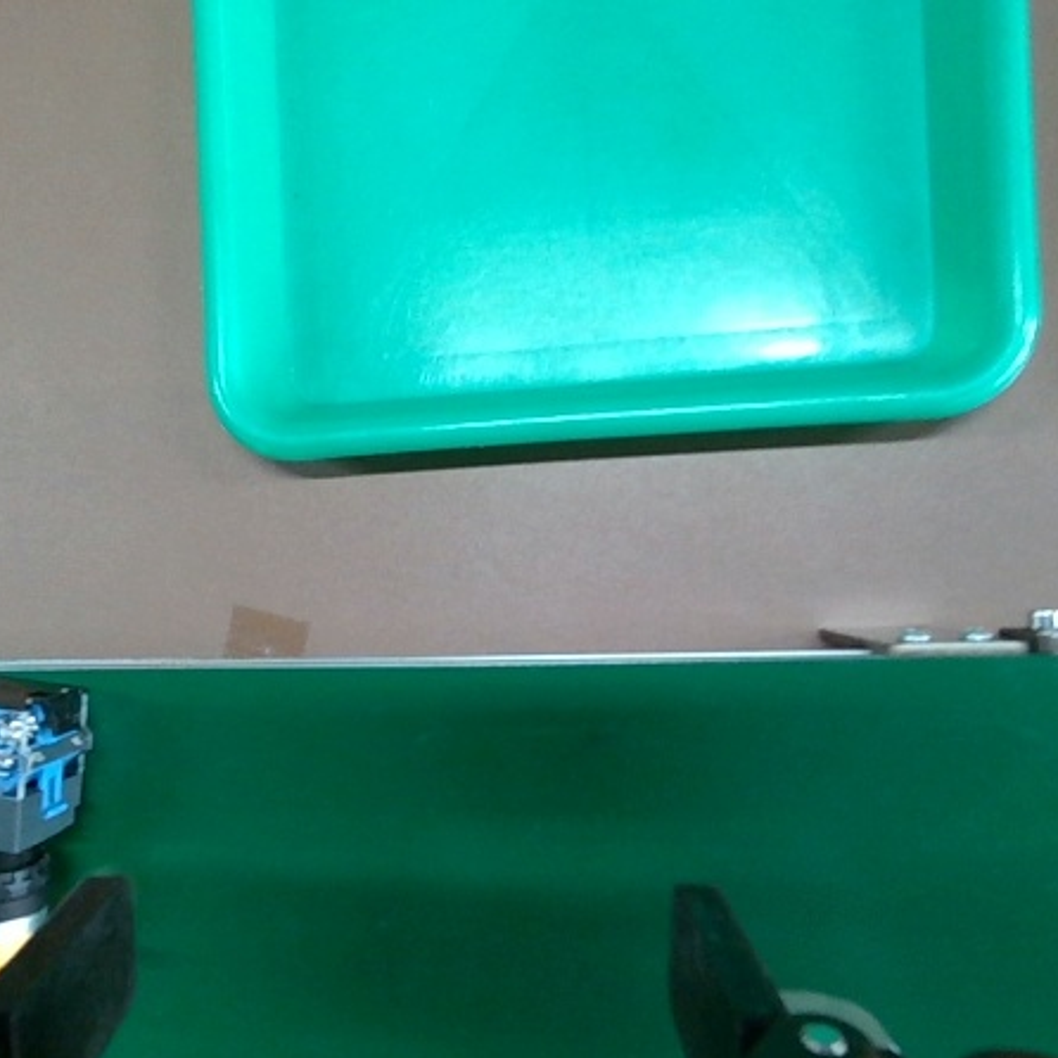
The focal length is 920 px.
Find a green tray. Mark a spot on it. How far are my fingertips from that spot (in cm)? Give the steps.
Where the fingertips would meet: at (410, 907), depth ≈ 16.4 cm
Green tray: at (504, 219), depth ≈ 30.9 cm
Ahead = object depth - fingertip depth = 30.9 - 16.4 = 14.5 cm
Right of the fingertips ≈ 2.2 cm
Down from the fingertips ≈ -17.9 cm
Distance = √(ahead² + right² + down²) = √(14.5² + 2.2² + (-17.9)²) = 23.1 cm
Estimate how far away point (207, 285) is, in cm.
30.3
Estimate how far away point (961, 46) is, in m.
0.272
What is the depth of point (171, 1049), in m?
0.256
